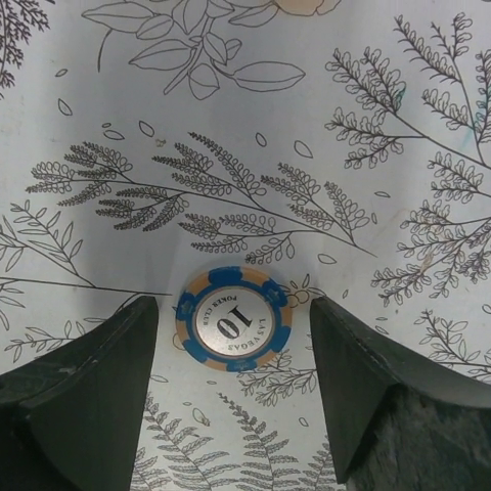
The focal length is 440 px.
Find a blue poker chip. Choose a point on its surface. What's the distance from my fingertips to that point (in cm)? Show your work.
Where the fingertips would meet: at (233, 305), depth ≈ 14.9 cm
Blue poker chip: at (232, 304), depth ≈ 14.9 cm
Forward = object depth - fingertip depth = 14.9 - 14.9 = 0.0 cm
Right of the fingertips ≈ 0.0 cm
Down from the fingertips ≈ 0.0 cm
Total distance = √(forward² + right² + down²) = √(0.0² + 0.0² + 0.0²) = 0.0 cm
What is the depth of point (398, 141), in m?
0.134
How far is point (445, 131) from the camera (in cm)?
13.3
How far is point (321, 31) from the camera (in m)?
0.123
